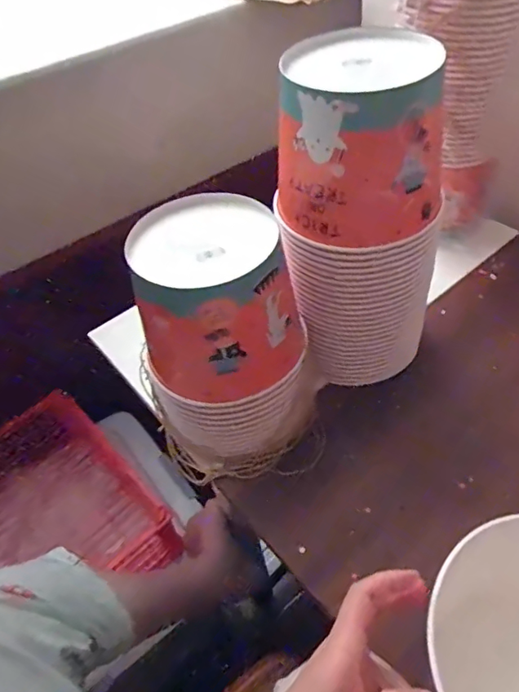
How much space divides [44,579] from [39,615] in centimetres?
3.8

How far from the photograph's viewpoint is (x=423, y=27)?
580mm

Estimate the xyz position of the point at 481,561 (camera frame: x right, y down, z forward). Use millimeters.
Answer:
(179, 174, 416)

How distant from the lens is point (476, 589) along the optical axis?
42.0cm

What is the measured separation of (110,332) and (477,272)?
0.531m

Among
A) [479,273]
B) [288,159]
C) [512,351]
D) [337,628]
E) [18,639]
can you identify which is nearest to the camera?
[337,628]

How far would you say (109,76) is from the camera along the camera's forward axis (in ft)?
2.428

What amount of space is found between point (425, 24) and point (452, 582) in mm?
582

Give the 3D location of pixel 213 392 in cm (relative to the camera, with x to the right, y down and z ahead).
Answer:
(-4.3, 4.3, 48.7)

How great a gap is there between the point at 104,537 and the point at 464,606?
29.07 inches

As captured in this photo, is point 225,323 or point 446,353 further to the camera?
point 446,353

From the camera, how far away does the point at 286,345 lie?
481mm

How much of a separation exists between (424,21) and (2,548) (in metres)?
1.054

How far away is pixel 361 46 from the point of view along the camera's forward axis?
45.3cm

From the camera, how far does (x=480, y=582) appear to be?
0.418m

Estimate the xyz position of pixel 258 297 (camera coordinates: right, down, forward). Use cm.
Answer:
(-0.1, -4.0, 42.5)

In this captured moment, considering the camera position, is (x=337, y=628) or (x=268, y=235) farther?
(x=268, y=235)

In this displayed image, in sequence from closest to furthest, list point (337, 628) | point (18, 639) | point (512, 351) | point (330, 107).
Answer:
1. point (337, 628)
2. point (330, 107)
3. point (18, 639)
4. point (512, 351)

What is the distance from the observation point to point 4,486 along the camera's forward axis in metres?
1.031

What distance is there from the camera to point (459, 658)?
0.425 m

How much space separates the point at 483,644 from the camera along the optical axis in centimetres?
41.8

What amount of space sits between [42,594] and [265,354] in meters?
0.395

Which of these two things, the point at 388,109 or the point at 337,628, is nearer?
the point at 337,628
